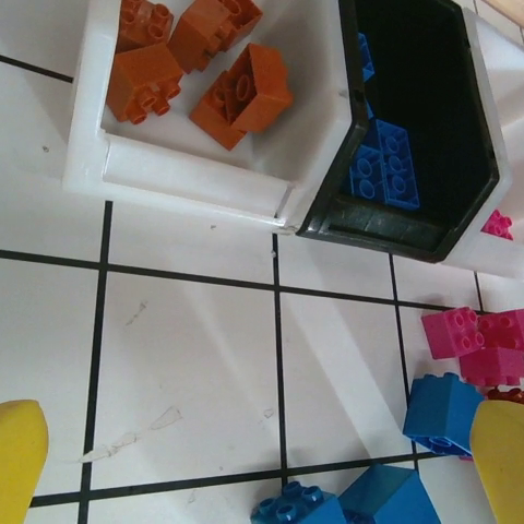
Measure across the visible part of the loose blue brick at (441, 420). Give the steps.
True size ≈ 5.3 cm
Opposite edges: (433, 452), (453, 373)
Size in pixels = √((453 − 433)² + (452 − 373)²) = 81 px
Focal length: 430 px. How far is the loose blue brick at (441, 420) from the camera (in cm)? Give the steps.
Depth = focal length × true size ÷ size in pixels = 430 × 5.3 ÷ 81 = 28.1 cm
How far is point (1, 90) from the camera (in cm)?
20.7
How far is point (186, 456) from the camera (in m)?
0.204
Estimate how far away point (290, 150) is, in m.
0.233
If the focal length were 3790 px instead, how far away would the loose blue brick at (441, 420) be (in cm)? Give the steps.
Depth = focal length × true size ÷ size in pixels = 3790 × 5.3 ÷ 81 = 248.0 cm
